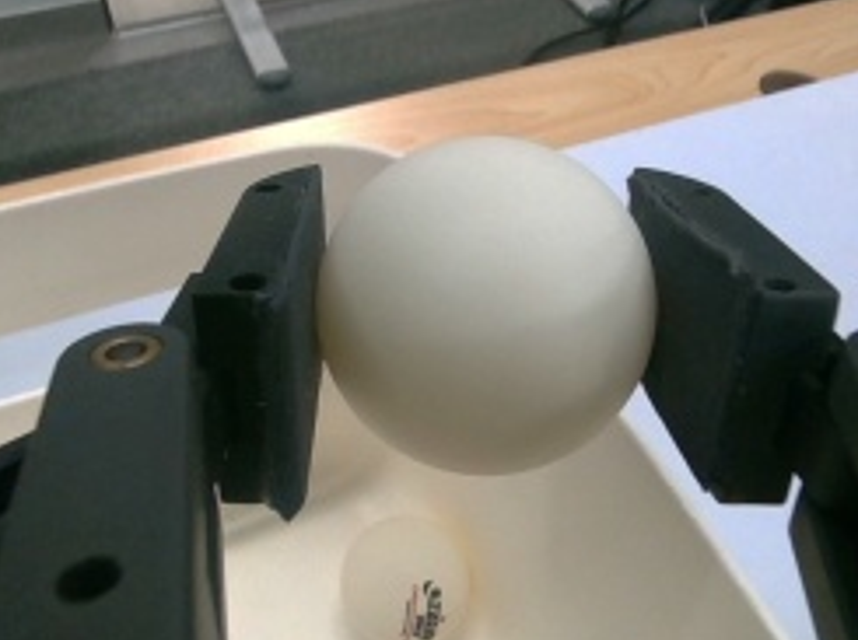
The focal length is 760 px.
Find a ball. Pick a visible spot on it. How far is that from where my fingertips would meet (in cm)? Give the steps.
Where the fingertips would meet: pixel (459, 264), depth ≈ 10.8 cm
Ball: pixel (404, 571), depth ≈ 23.2 cm
Ahead = object depth - fingertip depth = 23.2 - 10.8 = 12.4 cm
Right of the fingertips ≈ -1.1 cm
Down from the fingertips ≈ 8.9 cm
Straight-line distance = √(ahead² + right² + down²) = √(12.4² + (-1.1)² + 8.9²) = 15.3 cm
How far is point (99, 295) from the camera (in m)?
0.188
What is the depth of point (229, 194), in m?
0.184
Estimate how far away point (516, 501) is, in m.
0.196
